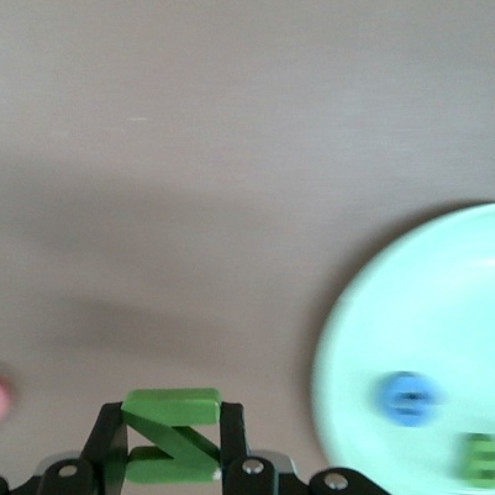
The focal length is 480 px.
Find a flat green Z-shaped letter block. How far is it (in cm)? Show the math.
Position in the image: (172, 431)
Edges: (170, 388), (172, 482)
Apparent size = sqrt((172 - 170)^2 + (482 - 388)^2) = 94 px
True size ≈ 3.0 cm
Depth = focal length * true size / apparent size = 480 * 3.0 / 94 = 15.3 cm
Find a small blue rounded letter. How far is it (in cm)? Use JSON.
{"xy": [409, 396], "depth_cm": 27.4}
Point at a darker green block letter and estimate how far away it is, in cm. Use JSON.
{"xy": [483, 457], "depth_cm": 27.6}
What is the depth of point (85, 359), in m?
0.29
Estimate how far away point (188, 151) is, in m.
0.27
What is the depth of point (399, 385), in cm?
27.2
